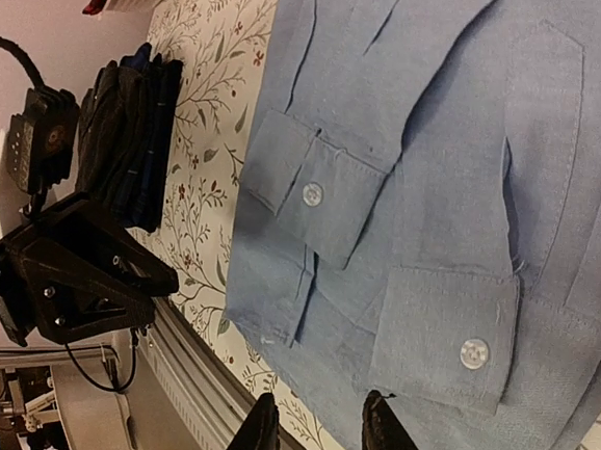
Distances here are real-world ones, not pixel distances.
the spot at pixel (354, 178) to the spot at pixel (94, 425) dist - 0.83 m.
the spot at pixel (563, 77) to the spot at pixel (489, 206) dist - 0.06 m.
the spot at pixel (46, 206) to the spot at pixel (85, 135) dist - 0.32 m.
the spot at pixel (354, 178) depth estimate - 0.17 m.
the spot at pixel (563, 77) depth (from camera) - 0.10 m.
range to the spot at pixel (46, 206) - 0.19 m.
